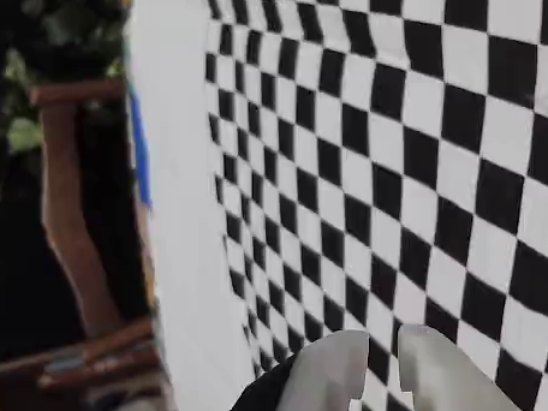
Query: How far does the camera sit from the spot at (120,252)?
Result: 34.0 inches
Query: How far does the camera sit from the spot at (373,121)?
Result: 9.7 inches
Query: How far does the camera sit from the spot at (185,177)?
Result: 19.0 inches
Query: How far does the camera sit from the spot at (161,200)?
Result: 22.2 inches
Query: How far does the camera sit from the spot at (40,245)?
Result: 38.8 inches
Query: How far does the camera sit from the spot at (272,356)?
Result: 15.9 inches
